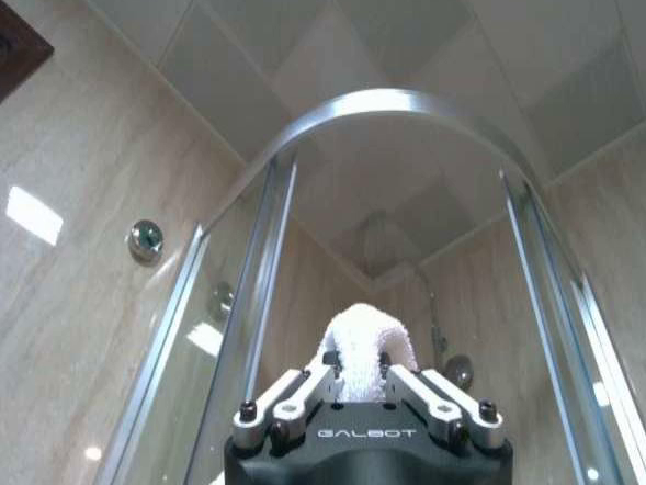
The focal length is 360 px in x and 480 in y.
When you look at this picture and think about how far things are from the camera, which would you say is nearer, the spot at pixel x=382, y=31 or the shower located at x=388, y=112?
shower located at x=388, y=112
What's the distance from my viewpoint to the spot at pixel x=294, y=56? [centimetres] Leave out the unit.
104.8
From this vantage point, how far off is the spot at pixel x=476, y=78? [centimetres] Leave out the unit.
100.1
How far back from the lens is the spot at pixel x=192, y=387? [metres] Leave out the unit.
0.847
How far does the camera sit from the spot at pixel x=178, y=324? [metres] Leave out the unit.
0.900
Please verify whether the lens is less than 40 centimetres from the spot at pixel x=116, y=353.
nope
